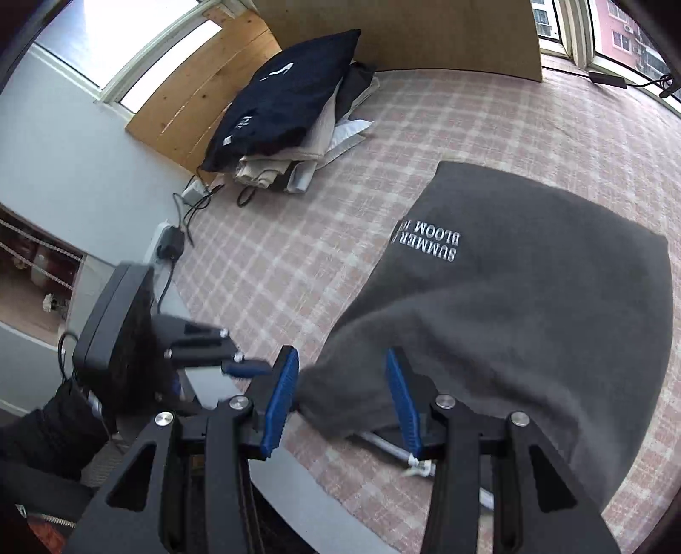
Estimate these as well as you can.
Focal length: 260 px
camera depth of the spot at (268, 235)	31.9 centimetres
the stacked clothes at (289, 119) depth from viewpoint	26.1 centimetres
farther of the spot at (472, 344) and the spot at (258, 252)	The spot at (258, 252)
